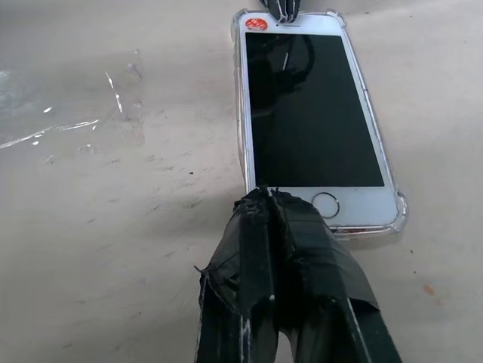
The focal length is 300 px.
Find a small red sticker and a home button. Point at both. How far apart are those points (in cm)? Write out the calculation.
Small red sticker: at (255, 23), depth ≈ 16.1 cm
Home button: at (327, 204), depth ≈ 11.9 cm
Difference across the image ≈ 9.9 cm
Depth difference = 16.1 − 11.9 = 4.2 cm
Total distance = √(difference across the image² + depth difference²) = √(9.9² + 4.2²) = 10.8 cm
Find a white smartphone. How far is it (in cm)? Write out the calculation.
Location: (311, 143)
Opposite edges: (239, 129), (373, 112)
Apparent size = √((373 − 239)² + (129 − 112)²) = 135 px
Actual size ≈ 6.4 cm
Distance from the camera = focal length × actual size / apparent size = 300 × 6.4 / 135 = 14.2 cm
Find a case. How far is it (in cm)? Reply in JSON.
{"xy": [361, 232], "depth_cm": 11.6}
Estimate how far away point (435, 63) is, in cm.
15.4
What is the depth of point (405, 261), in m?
0.113
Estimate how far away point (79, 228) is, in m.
0.118
